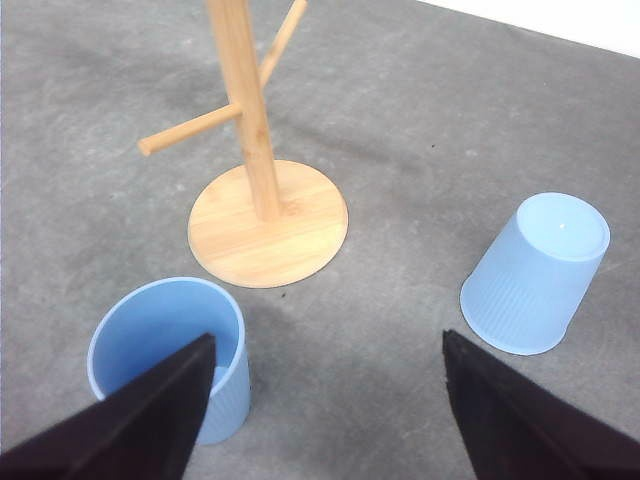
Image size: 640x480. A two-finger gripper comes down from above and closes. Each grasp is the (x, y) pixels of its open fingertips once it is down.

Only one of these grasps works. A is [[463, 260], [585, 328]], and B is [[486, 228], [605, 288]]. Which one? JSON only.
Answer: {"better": "B", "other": "slips"}

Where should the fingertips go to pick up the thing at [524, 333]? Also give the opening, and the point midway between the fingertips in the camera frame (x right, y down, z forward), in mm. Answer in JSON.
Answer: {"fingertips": [[482, 231], [603, 293]], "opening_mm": 85, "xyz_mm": [144, 15, 310]}

